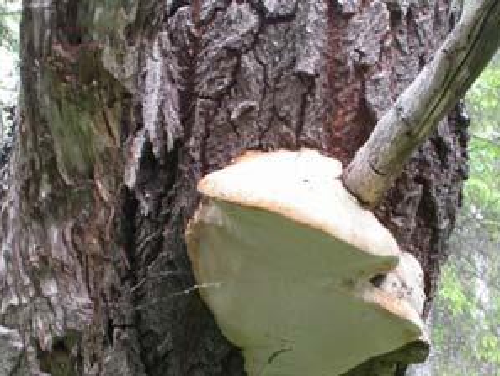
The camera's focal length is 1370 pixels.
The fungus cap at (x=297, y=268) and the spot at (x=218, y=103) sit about 0.136 metres from each other.
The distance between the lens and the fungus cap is 0.970 metres.
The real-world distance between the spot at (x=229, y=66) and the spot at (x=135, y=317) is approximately 0.195 metres.
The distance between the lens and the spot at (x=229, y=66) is 0.996 metres.
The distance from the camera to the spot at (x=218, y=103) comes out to 0.995 metres.
